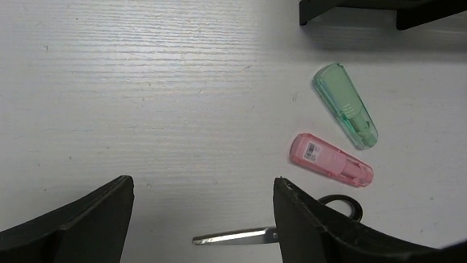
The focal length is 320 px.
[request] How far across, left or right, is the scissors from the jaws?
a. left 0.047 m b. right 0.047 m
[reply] b.
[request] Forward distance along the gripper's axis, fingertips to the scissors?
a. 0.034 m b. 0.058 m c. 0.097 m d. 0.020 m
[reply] a.
